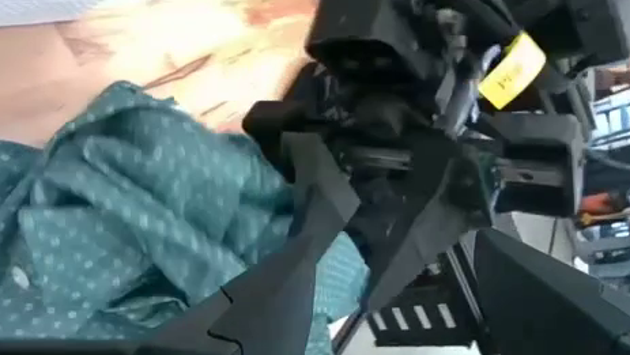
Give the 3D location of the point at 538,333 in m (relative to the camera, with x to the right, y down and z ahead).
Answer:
(0.039, 0.027, 0.073)

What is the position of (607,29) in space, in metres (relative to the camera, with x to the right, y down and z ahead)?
(0.135, -0.069, 0.191)

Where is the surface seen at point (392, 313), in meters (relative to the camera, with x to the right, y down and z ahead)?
(0.133, 0.232, 0.745)

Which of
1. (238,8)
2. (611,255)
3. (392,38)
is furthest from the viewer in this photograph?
(611,255)

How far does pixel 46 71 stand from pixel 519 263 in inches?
13.25

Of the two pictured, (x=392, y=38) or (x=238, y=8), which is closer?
(x=392, y=38)

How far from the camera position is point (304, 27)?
557 millimetres

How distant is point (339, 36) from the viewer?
0.627 ft

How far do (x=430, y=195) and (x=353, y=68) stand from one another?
0.231 feet

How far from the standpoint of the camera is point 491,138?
0.656ft

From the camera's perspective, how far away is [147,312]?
8.23 inches

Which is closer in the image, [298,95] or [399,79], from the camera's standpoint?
[399,79]

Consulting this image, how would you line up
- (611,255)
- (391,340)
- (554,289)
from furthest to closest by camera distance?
(611,255)
(391,340)
(554,289)

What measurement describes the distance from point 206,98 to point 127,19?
0.292 feet

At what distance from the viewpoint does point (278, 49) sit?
51.0 centimetres

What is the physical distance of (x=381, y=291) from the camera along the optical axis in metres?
0.193

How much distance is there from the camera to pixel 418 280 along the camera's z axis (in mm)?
696

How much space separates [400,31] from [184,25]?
11.32 inches

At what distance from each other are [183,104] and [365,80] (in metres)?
0.226

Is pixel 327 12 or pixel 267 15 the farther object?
pixel 267 15

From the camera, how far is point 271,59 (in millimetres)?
498

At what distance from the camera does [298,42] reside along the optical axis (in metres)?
0.543
